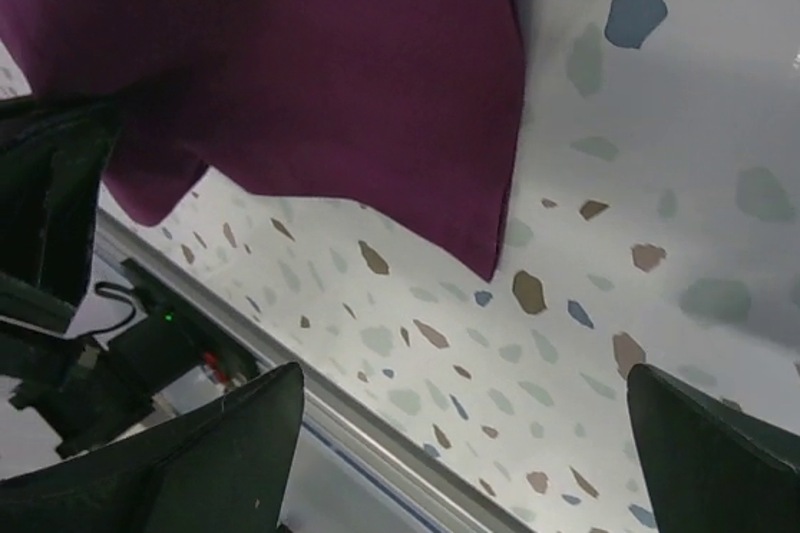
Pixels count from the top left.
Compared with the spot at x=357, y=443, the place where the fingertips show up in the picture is higher.
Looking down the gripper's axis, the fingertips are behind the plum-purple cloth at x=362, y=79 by 92 millimetres.
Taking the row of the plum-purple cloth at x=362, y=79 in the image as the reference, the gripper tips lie below it.
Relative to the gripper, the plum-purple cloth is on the left.
